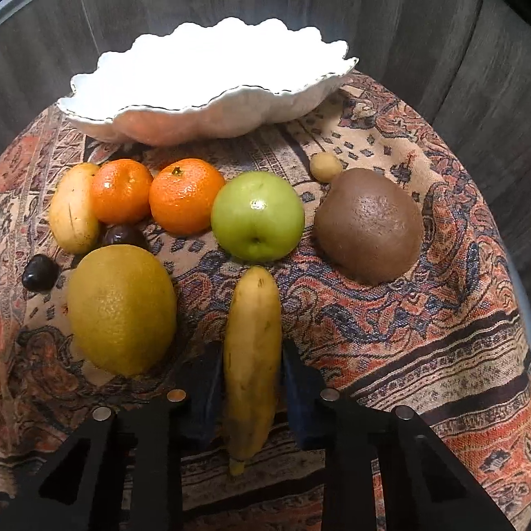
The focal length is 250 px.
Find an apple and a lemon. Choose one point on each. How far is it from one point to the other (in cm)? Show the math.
Apple: pixel (258, 213), depth ≈ 11.2 cm
Lemon: pixel (119, 292), depth ≈ 9.0 cm
Offset across the image ≈ 6.6 cm
Depth offset = 11.2 - 9.0 = 2.2 cm
Distance = √(offset across the image² + depth offset²) = √(6.6² + 2.2²) = 7.0 cm
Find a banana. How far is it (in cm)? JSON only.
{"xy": [253, 331], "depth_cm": 10.3}
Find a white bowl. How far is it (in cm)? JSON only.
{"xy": [228, 78], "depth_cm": 21.8}
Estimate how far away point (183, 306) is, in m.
0.137
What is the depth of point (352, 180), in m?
0.114
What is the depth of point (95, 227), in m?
0.144
